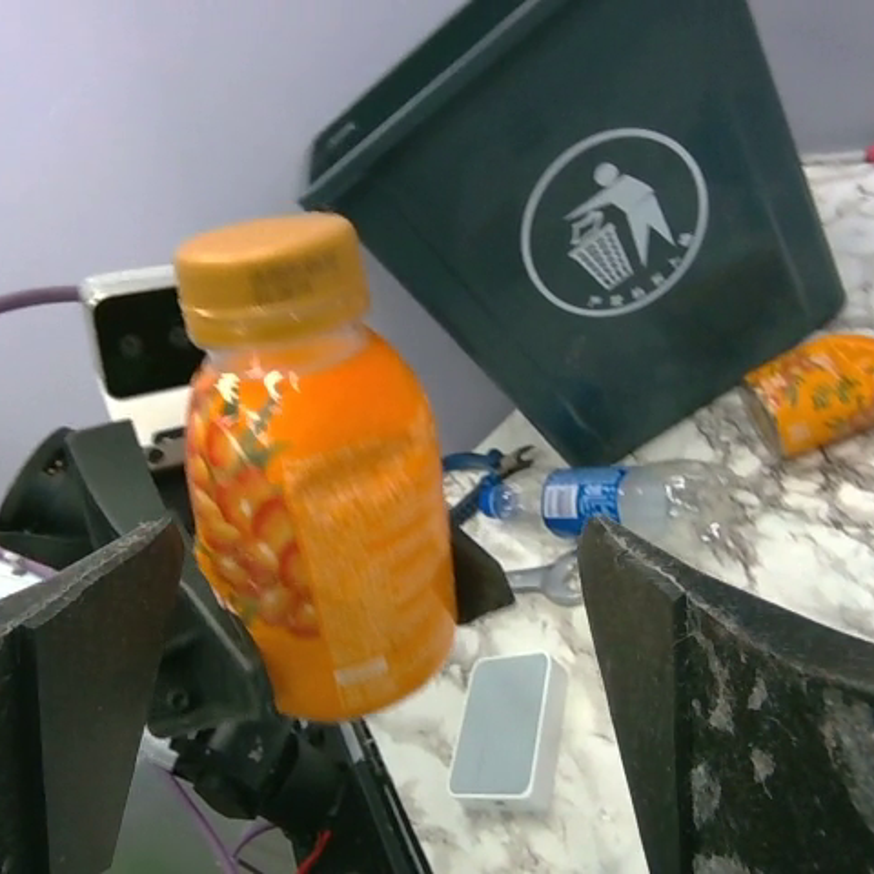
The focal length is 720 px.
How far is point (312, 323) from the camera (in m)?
0.144
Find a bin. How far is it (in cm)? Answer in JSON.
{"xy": [570, 172], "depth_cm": 46.9}
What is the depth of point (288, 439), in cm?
14.5
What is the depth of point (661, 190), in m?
0.482
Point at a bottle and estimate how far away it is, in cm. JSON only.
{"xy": [312, 447], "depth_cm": 14.6}
